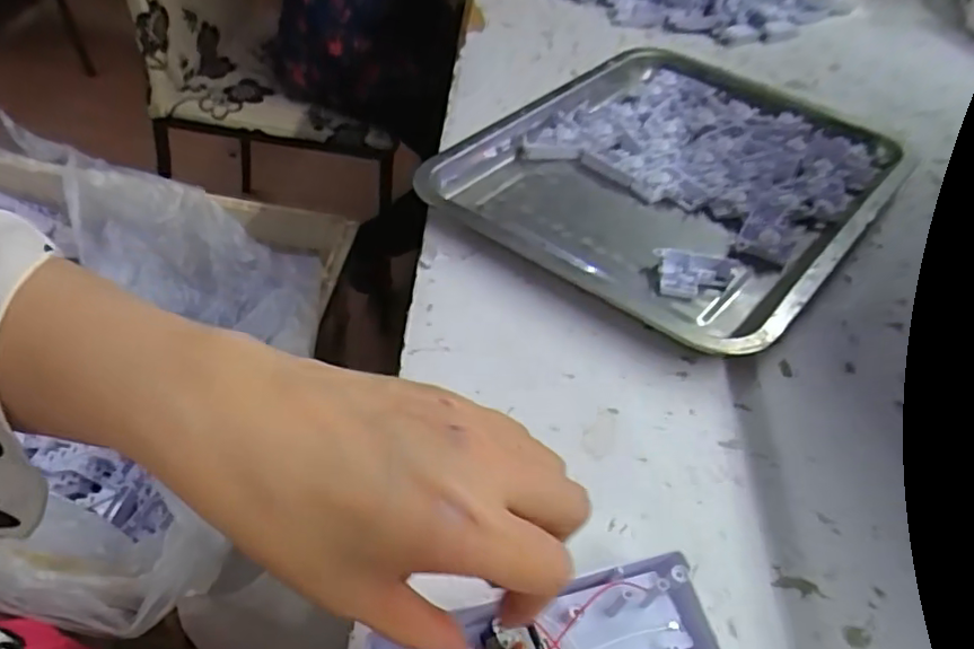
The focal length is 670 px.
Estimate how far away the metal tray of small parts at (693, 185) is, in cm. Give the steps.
Edges: (437, 153), (780, 338)
Real size ~ 29.3 cm
Apparent size = sqrt((780 - 437)**2 + (338 - 153)**2) = 390 px
Depth = focal length * real size / apparent size = 670 * 29.3 / 390 = 50.3 cm
